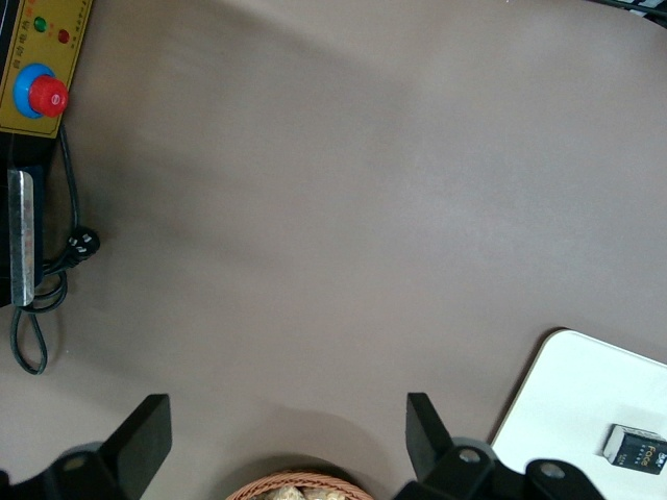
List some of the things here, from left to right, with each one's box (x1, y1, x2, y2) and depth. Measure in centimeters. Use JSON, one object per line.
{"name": "yellow control box", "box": [0, 0, 92, 138], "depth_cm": 41.6}
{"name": "black power cable", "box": [10, 125, 100, 375], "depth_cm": 48.7}
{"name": "wicker basket", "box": [226, 471, 373, 500], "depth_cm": 52.4}
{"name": "white board", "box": [493, 330, 667, 500], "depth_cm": 53.6}
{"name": "small black box", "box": [603, 424, 667, 475], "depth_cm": 53.1}

